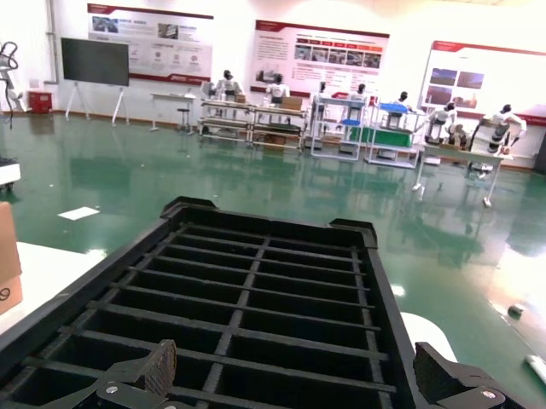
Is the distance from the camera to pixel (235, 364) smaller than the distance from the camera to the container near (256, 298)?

yes

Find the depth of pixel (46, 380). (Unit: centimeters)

Roughly 26.9 cm.

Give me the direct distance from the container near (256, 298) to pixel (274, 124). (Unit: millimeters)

5782 mm

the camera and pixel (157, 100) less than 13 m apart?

yes

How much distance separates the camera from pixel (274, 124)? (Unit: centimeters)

Maybe 597.0 cm.

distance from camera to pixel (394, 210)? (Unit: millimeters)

3669 mm, roughly.

